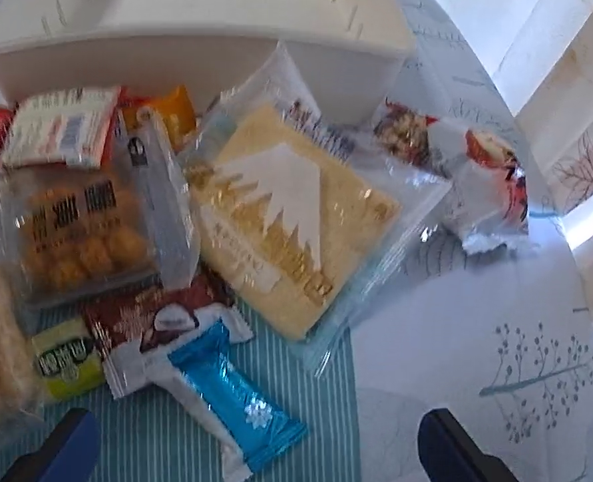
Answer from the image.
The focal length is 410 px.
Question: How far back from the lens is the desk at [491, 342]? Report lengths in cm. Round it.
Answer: ~26 centimeters.

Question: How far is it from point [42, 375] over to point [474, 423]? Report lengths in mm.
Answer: ~261 millimeters.

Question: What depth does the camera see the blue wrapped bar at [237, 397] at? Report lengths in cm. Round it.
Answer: ~19 centimeters.

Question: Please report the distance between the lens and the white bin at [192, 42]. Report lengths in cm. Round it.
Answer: ~23 centimeters.

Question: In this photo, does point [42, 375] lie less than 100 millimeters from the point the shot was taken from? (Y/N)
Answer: N.

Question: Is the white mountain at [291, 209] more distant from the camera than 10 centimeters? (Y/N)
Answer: Y.

